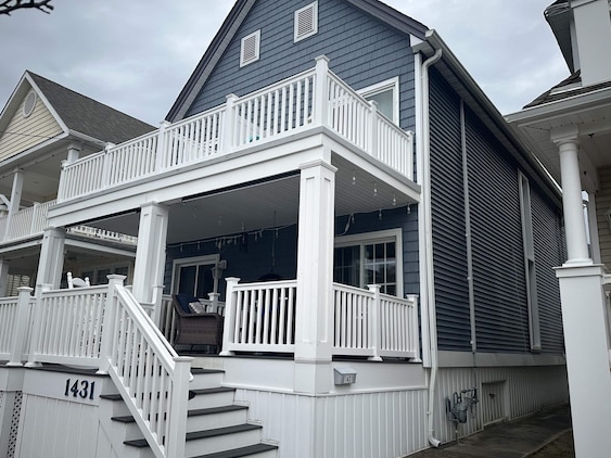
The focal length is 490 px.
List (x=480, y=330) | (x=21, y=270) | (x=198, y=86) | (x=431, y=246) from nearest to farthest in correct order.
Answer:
(x=431, y=246)
(x=480, y=330)
(x=198, y=86)
(x=21, y=270)

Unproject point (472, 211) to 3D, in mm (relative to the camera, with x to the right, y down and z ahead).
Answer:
(3420, -366, 10015)

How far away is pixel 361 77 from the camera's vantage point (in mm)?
9496

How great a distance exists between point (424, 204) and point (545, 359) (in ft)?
24.4

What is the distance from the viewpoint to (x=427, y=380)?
7599 mm

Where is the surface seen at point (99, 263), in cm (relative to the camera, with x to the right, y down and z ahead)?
(-675, 112, 1612)

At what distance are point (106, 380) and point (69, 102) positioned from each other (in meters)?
12.2

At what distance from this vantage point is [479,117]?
1083 cm

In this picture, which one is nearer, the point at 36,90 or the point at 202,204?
the point at 202,204

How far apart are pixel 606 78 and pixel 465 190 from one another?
448 centimetres

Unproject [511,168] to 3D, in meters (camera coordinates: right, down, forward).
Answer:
(5.37, -1.57, 12.73)

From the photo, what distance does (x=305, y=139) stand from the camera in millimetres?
6199

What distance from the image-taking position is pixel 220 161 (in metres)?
7.22

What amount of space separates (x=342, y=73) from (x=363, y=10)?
121 cm

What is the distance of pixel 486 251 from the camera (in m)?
10.4

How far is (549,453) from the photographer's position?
22.7 feet

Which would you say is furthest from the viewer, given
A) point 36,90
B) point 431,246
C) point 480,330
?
point 36,90

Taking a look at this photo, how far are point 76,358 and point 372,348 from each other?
3.70 m

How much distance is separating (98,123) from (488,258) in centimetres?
1176

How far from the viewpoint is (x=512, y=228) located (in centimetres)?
1211

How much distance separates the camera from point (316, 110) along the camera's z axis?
6.18 m

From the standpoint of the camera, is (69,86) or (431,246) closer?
(431,246)

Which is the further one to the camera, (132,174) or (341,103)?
(132,174)
